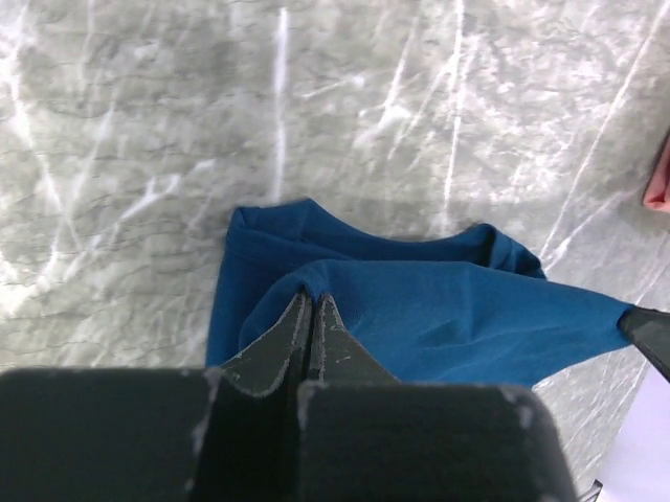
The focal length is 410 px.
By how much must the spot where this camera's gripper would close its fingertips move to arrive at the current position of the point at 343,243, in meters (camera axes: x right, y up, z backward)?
(0.011, 0.023, -0.059)

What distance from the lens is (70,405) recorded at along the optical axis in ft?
0.105

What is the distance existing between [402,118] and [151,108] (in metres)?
0.119

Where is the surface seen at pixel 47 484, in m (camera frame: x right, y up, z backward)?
(-0.020, -0.016, -0.028)

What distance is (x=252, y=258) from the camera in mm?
182

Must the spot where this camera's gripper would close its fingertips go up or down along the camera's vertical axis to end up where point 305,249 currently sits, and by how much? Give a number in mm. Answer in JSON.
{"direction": "up", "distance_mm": 20}

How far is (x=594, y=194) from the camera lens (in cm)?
33.4

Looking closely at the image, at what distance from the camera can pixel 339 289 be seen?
0.544ft

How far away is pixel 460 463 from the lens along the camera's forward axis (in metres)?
0.029

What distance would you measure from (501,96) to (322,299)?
0.181 meters

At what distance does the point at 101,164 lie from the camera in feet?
0.482

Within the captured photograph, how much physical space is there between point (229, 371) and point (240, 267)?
10.8 centimetres

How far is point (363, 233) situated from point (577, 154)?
0.196 m

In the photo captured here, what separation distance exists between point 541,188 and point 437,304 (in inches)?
6.30

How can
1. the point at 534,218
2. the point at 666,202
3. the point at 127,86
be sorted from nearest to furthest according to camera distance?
the point at 127,86, the point at 534,218, the point at 666,202

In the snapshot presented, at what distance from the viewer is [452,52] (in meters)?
0.210

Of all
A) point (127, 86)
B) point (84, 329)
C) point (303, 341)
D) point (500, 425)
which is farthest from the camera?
point (84, 329)

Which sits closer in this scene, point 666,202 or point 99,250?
point 99,250

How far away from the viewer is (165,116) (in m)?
0.152

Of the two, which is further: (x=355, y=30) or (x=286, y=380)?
(x=355, y=30)

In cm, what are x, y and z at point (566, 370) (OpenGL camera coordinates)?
(25.2, -12.7, -43.9)

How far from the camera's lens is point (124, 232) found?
15.9cm

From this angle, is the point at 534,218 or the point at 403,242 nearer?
the point at 403,242

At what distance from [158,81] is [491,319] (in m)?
0.186

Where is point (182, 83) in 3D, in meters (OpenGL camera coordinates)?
(-0.056, 0.063, -0.151)

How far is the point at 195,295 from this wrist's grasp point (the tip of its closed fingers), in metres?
0.067

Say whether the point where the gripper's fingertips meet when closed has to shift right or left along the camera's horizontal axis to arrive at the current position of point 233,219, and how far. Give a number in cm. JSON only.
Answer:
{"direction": "left", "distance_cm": 3.7}
